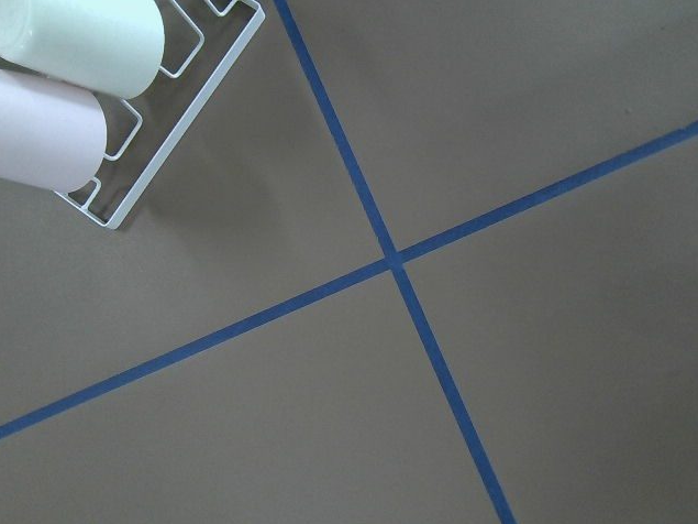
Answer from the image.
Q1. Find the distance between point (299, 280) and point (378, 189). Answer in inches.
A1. About 3.7 in

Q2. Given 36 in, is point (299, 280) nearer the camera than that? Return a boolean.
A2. True

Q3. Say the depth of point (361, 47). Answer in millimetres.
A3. About 421 mm

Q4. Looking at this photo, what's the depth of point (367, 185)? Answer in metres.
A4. About 0.406 m

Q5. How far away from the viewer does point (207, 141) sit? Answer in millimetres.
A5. About 431 mm

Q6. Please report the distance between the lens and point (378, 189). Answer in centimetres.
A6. About 40.5 cm

